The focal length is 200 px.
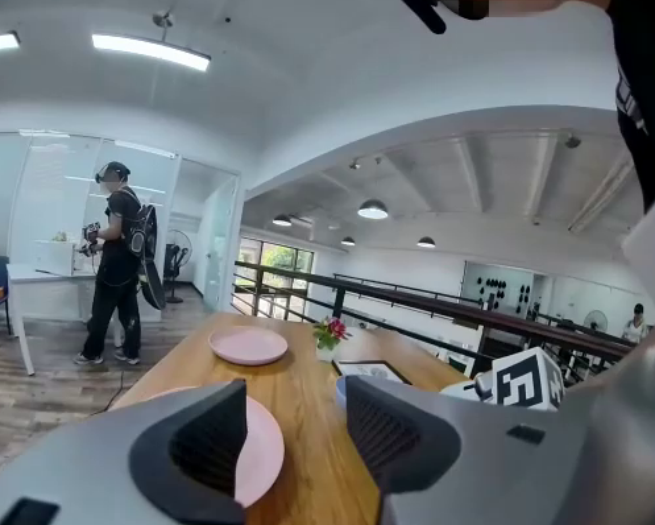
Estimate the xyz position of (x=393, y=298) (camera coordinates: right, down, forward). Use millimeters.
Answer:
(419, 223, 1234)

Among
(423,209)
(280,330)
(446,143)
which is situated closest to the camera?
(280,330)

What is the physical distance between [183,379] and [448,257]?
7.302 m

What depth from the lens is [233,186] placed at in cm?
281.1

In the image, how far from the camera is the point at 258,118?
2849 millimetres

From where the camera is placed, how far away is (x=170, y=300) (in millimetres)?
2983

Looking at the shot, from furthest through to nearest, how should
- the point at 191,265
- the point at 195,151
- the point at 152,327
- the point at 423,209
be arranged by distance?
1. the point at 423,209
2. the point at 191,265
3. the point at 195,151
4. the point at 152,327

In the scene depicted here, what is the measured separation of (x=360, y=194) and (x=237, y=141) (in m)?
3.609

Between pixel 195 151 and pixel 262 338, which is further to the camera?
pixel 195 151

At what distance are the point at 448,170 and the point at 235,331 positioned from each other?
5.039 metres

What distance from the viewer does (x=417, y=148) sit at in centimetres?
353.3

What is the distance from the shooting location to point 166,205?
209.5 cm

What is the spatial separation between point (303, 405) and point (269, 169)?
2.810m

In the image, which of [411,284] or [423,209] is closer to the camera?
[423,209]

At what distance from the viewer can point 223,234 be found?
286.3 cm

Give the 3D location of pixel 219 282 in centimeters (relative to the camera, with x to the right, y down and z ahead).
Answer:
(-166.1, 29.5, 276.3)

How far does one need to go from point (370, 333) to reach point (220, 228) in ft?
9.672

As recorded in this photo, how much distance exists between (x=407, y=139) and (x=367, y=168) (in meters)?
3.038

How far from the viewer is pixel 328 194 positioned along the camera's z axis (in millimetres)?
5668

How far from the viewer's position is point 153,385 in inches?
10.55

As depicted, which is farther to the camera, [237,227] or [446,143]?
[446,143]

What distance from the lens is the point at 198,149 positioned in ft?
7.518

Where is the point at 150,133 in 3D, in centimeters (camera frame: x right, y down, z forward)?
(-221.8, -180.6, 179.1)
